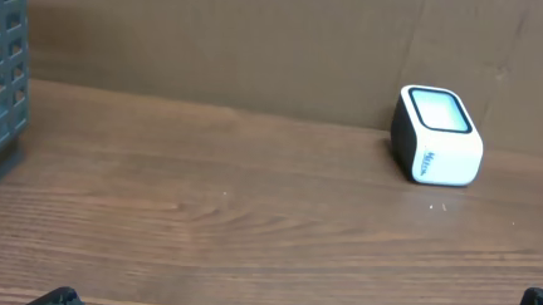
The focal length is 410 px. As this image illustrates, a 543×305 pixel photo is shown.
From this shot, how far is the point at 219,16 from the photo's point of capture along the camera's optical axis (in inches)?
23.01

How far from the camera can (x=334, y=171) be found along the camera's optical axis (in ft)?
1.633

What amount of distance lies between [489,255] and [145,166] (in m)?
0.372

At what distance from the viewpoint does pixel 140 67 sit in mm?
629

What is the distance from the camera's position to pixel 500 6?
1.784ft

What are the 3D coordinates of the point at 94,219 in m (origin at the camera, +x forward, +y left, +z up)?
(0.370, 0.156, -0.060)

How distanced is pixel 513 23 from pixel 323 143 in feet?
1.028

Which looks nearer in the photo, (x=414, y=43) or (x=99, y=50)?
(x=414, y=43)

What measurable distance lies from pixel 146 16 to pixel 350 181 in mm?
369

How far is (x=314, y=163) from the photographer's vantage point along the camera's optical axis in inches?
20.08

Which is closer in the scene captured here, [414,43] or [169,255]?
[169,255]

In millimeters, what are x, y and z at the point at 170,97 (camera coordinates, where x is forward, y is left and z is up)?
(626, 151, 82)

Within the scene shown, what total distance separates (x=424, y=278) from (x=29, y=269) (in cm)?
32.1

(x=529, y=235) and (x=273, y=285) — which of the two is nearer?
(x=273, y=285)

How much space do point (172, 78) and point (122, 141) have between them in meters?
0.172

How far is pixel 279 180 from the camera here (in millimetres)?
464

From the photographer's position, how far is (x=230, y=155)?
50.2cm

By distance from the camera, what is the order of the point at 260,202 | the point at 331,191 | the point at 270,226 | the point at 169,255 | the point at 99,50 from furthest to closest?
the point at 99,50 > the point at 331,191 > the point at 260,202 > the point at 270,226 > the point at 169,255

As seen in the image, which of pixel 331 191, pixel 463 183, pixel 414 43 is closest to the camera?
pixel 331 191

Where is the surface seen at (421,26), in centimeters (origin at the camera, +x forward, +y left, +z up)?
(56.5, -21.1, 17.6)

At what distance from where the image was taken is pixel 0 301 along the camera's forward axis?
0.929 feet

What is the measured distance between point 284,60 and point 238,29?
7.9 cm

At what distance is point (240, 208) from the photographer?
0.409 m
